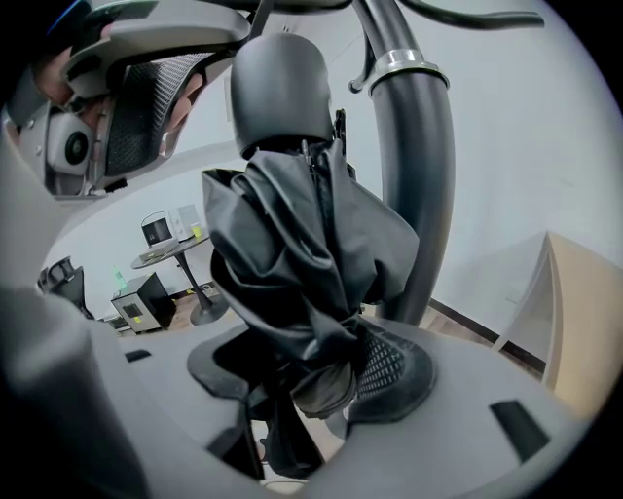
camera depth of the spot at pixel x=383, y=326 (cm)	7.9
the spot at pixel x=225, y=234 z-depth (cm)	6.3
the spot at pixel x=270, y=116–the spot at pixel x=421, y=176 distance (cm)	9.4
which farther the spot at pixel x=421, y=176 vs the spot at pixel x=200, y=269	spot at pixel x=200, y=269
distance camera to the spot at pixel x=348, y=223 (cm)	7.9
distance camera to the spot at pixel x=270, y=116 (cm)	6.8
